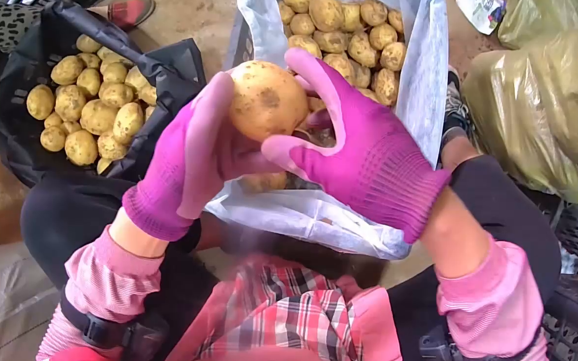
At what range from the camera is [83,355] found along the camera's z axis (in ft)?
0.664

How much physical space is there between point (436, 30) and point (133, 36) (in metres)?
0.789

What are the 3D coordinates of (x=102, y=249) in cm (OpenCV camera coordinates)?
(-16.4, 5.9, 22.4)

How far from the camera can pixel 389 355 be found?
313 mm

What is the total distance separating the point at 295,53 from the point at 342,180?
0.109 metres

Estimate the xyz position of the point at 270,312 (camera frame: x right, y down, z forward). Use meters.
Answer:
(-0.022, 0.187, 0.402)

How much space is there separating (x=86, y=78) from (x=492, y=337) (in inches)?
34.35

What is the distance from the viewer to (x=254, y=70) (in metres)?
0.214

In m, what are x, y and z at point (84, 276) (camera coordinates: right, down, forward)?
(-0.183, 0.085, 0.216)

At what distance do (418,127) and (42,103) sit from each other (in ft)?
2.790

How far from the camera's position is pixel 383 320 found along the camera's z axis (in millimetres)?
340

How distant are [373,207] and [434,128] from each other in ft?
0.934

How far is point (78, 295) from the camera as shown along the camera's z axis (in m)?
0.221

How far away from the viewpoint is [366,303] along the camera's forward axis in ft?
1.310

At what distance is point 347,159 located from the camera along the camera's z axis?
0.645ft

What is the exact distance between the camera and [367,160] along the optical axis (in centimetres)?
18.9

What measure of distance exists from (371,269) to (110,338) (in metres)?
0.607

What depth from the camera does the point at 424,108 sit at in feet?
1.385
